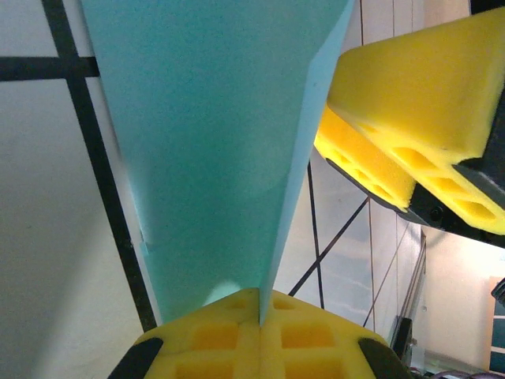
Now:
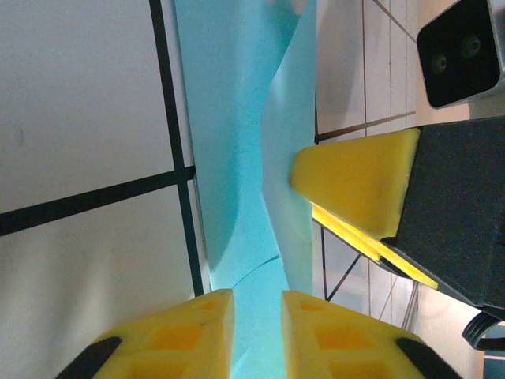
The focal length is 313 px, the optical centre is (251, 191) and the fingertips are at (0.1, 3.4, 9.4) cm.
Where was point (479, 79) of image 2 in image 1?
out of view
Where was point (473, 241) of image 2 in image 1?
out of view
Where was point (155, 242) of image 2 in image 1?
[30, 156]
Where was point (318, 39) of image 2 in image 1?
out of view
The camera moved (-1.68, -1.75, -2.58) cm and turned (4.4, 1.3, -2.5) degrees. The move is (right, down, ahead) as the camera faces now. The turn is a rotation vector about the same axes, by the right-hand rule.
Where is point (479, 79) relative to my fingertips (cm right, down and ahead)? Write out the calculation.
Same point in image 1: out of view, so can't triangulate
Estimated depth ≈ 13.7 cm
Right of the camera ≈ 10.1 cm
Down from the camera ≈ -5.0 cm
Offset = (right, down, depth) - fingertips = (10.1, -5.0, 13.7) - (0.1, 3.4, 9.4) = (10.0, -8.4, 4.3) cm
Between the fingers? no
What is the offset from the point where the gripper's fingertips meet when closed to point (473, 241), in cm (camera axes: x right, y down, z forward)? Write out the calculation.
Same point in image 1: out of view, so can't triangulate
Estimated depth ≈ 8.9 cm
Right of the camera = (x - centre x) × depth / focal length = (473 - 251) × 8.9 / 313 = 6.3 cm
Down from the camera = (y - centre y) × depth / focal length = (241 - 191) × 8.9 / 313 = 1.4 cm
Offset = (right, down, depth) - fingertips = (6.3, 1.4, 8.9) - (0.1, 3.4, 9.4) = (6.2, -2.0, -0.5) cm
Between the fingers? no
